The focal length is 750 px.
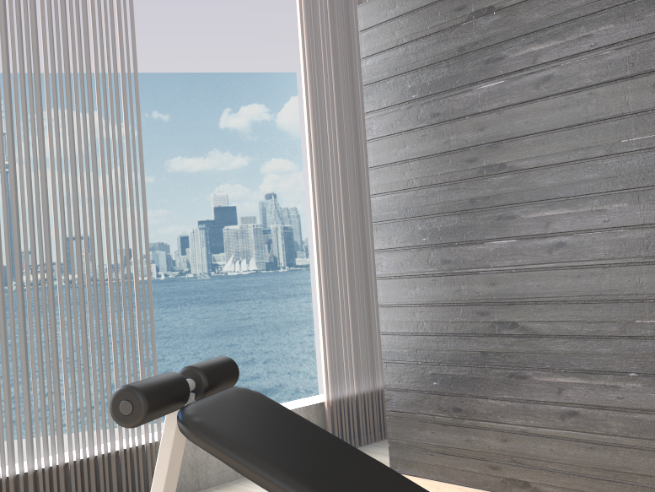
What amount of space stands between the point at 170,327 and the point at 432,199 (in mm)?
29618

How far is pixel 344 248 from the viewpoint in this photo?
3925 millimetres

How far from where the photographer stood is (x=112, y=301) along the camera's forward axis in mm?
3046

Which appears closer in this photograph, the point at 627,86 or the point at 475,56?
the point at 627,86

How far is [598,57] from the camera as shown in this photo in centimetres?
259

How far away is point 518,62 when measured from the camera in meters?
2.83

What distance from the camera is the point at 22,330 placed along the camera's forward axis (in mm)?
2800

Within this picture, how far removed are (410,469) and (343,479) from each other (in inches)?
76.0

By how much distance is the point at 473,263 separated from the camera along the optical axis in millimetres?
3012

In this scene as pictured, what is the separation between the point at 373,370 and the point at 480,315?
1158 mm

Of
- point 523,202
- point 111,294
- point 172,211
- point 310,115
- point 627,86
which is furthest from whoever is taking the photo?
point 172,211

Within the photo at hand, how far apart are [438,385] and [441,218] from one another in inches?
27.9

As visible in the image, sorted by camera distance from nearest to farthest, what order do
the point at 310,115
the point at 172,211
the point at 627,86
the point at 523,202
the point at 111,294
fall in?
the point at 627,86
the point at 523,202
the point at 111,294
the point at 310,115
the point at 172,211

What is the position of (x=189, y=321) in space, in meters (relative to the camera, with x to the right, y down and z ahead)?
(-5.84, 3.21, 31.87)

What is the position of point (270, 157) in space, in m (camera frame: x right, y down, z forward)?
(-2.50, -3.88, 32.93)

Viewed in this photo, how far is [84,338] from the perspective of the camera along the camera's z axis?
2956mm

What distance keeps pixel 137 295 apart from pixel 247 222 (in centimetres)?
2960

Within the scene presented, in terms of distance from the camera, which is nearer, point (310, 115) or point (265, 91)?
point (310, 115)

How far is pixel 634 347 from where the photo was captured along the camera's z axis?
2.52 m

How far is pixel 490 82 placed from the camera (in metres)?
2.92

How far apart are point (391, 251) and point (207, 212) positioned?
96.6ft

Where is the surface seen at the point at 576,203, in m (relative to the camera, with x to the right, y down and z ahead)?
(0.90, -0.15, 2.66)
